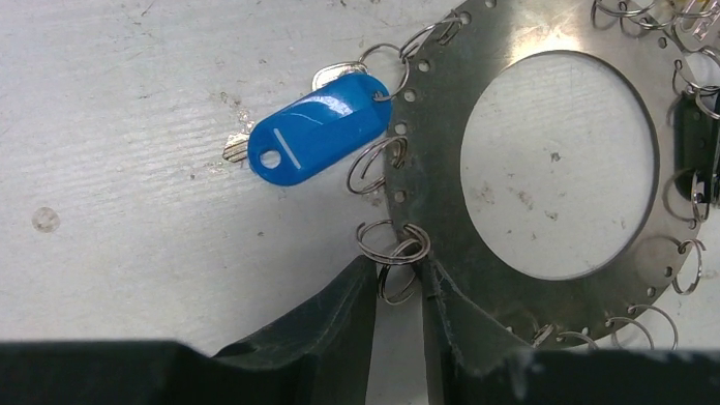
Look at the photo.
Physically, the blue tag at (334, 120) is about 5.0 centimetres in length.
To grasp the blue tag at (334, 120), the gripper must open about 2.2 centimetres.
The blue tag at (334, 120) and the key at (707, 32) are 15.8 centimetres apart.
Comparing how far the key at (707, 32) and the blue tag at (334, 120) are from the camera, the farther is the key.
